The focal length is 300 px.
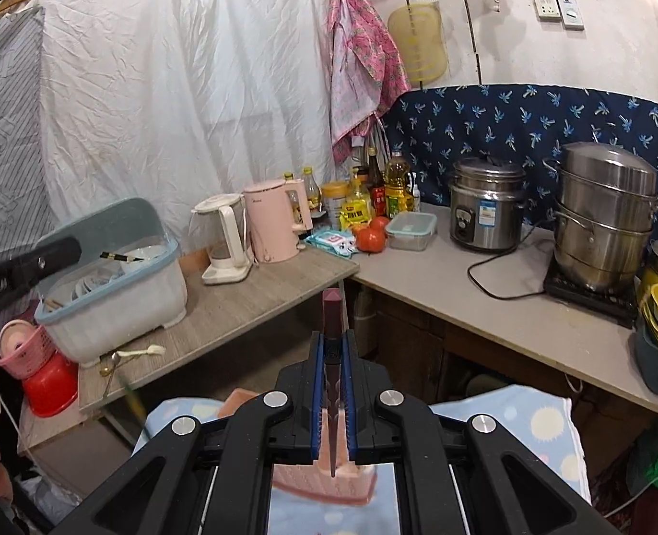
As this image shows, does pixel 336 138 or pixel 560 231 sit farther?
pixel 336 138

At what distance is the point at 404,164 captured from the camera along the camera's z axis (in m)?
0.99

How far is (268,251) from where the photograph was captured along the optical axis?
887 mm

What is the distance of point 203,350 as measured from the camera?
58.2 centimetres

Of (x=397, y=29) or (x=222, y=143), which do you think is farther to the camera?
(x=397, y=29)

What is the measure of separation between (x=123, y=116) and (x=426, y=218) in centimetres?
99.6

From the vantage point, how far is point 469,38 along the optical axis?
0.81m

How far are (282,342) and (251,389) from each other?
24.3 cm

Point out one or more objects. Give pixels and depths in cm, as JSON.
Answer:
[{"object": "pink basket", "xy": [327, 485], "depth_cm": 29.4}, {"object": "blue dotted cloth", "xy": [514, 421], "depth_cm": 35.2}, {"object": "dark red chopstick", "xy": [332, 310], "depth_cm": 11.4}]

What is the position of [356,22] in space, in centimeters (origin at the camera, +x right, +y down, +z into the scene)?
(10.7, -101.8, 92.1)

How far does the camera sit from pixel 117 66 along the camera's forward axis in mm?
525

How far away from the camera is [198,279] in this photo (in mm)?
865

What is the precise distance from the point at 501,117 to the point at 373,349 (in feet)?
3.25

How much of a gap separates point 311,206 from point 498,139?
74.0 centimetres

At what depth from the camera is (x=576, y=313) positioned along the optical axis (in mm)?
516

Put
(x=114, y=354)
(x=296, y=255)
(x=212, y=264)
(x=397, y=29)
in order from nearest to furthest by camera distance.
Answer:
1. (x=114, y=354)
2. (x=212, y=264)
3. (x=296, y=255)
4. (x=397, y=29)

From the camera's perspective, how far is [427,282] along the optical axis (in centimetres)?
73.7

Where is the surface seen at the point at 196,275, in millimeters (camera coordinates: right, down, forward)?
(-423, 24, 888)
